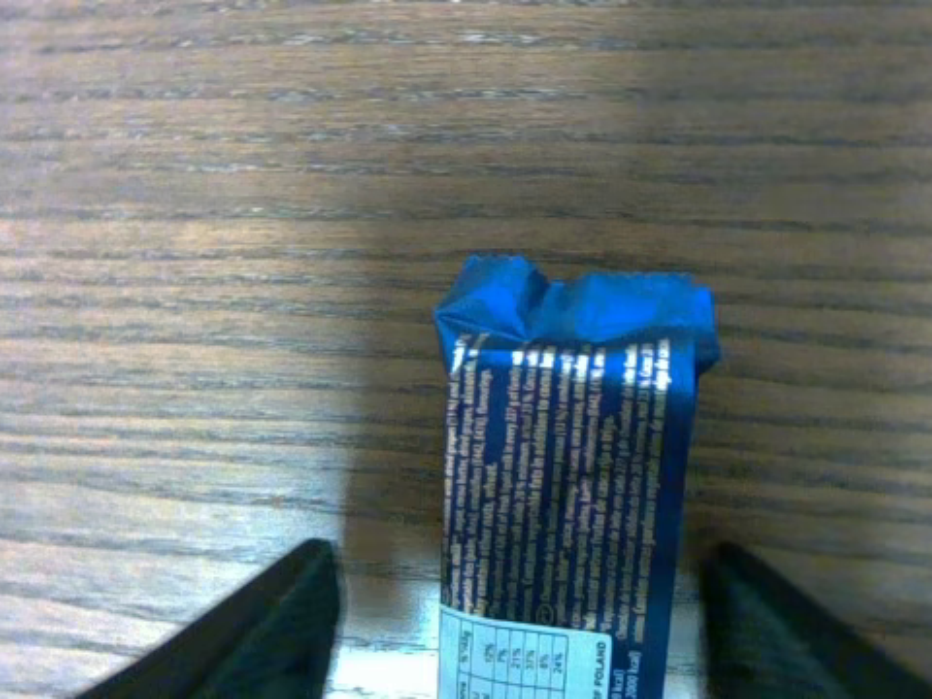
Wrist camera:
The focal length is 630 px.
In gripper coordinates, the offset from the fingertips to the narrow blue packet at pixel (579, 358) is 0.9 centimeters to the right, 3.6 centimeters up and 0.2 centimeters forward.
